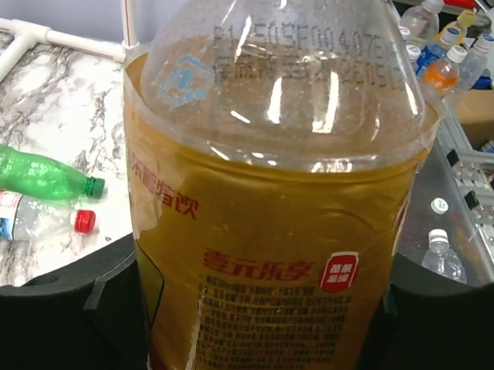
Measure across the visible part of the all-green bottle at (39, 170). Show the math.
Actual size ≈ 5.6 cm
Edge pixels: (34, 196), (43, 157)
Size in pixels = √((43 - 34)² + (196 - 157)²) = 40 px
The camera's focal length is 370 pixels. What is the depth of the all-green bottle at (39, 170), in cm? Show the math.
Distance from the camera = focal length × actual size / size in pixels = 370 × 5.6 / 40 = 51.8 cm
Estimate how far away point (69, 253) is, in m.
0.500
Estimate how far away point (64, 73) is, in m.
0.690
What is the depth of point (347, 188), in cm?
6.4
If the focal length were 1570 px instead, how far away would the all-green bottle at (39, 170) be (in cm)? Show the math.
Distance from the camera = focal length × actual size / size in pixels = 1570 × 5.6 / 40 = 219.8 cm
